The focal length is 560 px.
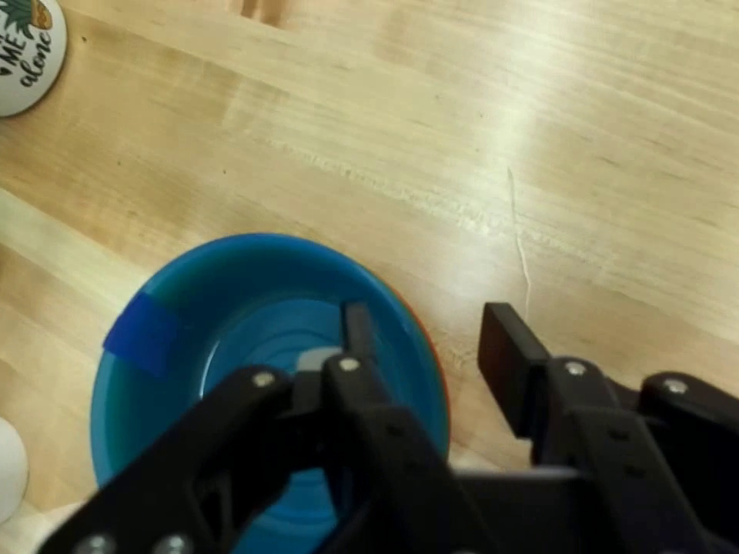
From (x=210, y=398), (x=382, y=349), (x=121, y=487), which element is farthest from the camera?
(x=382, y=349)

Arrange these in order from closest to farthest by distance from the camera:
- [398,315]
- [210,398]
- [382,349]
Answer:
[210,398] < [398,315] < [382,349]

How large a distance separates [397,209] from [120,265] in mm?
147

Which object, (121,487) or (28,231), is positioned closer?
(121,487)

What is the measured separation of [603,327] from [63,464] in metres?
0.26

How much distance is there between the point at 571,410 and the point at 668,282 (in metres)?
0.14

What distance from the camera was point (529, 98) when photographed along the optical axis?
23.8 centimetres

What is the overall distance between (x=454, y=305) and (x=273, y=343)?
0.253ft

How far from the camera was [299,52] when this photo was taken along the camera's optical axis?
0.877 feet

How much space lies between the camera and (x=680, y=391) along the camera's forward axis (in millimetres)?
120

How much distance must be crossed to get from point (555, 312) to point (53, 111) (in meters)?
0.28

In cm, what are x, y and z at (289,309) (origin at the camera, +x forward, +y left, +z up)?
(23.3, 3.3, -1.4)

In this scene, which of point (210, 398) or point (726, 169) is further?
point (726, 169)

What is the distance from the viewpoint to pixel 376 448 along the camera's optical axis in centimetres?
9.0

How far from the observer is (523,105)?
239 mm

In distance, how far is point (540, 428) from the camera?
134 millimetres

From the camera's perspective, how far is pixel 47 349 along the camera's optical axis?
29.0cm

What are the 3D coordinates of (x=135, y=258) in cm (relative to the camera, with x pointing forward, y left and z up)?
(28.1, 12.0, 1.0)

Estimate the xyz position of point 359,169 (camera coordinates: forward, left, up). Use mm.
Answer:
(254, 5, 48)

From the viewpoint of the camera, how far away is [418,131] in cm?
24.9

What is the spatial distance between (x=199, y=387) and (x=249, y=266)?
0.199 feet

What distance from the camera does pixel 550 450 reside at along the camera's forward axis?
122 millimetres

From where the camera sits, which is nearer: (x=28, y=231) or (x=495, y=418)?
(x=495, y=418)
